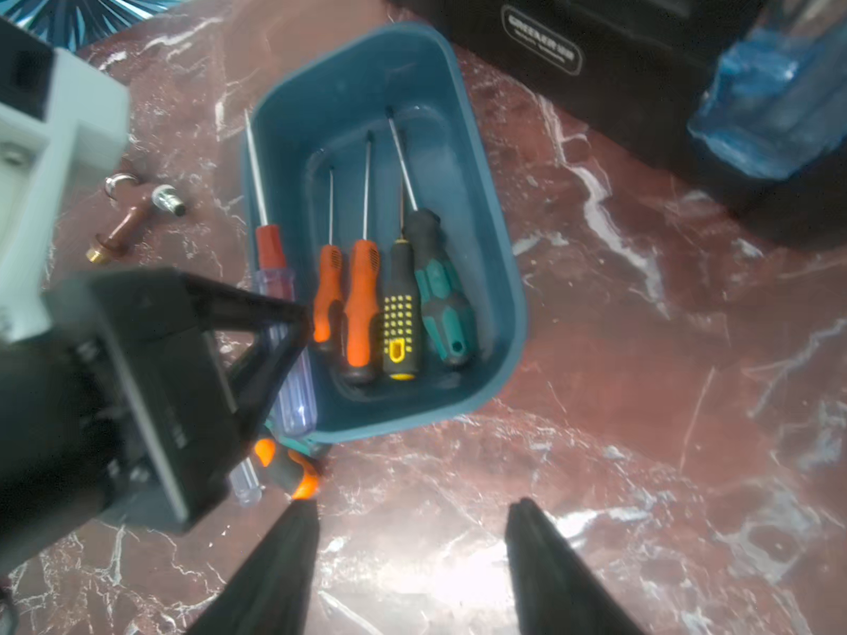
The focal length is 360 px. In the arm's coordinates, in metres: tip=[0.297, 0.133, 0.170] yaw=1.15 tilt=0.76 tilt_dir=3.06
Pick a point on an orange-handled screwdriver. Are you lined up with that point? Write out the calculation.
Orange-handled screwdriver: at (328, 309)
Where the gripper would land if lowered vertically: (481, 451)
Gap right in the image ≈ -0.107 m
Gap up in the image ≈ 0.092 m
Image right, in the arm's axes = (cos(yaw), sin(yaw)) = (cos(1.15), sin(1.15)) = (0.408, 0.913)
Image up, in the arm's axes = (-sin(yaw), cos(yaw)) = (-0.913, 0.408)
Move = gap right · image right + gap up · image up = -0.107 · (0.408, 0.913) + 0.092 · (-0.913, 0.408) = (-0.128, -0.060) m
Target = tip + move = (0.297, 0.133) + (-0.128, -0.060) = (0.169, 0.073) m
Distance to move = √((-0.128)² + (-0.060)²) = 0.141 m
Lined up (within 0.02 m)? 0.141 ≥ 0.02, so no
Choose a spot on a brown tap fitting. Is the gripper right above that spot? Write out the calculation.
Brown tap fitting: at (137, 197)
Where the gripper would land if lowered vertically: (481, 451)
Gap right in the image ≈ -0.339 m
Gap up in the image ≈ 0.220 m
Image right, in the arm's axes = (cos(yaw), sin(yaw)) = (cos(1.15), sin(1.15)) = (0.408, 0.913)
Image up, in the arm's axes = (-sin(yaw), cos(yaw)) = (-0.913, 0.408)
Move = gap right · image right + gap up · image up = -0.339 · (0.408, 0.913) + 0.220 · (-0.913, 0.408) = (-0.339, -0.220) m
Target = tip + move = (0.297, 0.133) + (-0.339, -0.220) = (-0.042, -0.087) m
Distance to move = √((-0.339)² + (-0.220)²) = 0.404 m
Lined up (within 0.02 m)? 0.404 ≥ 0.02, so no
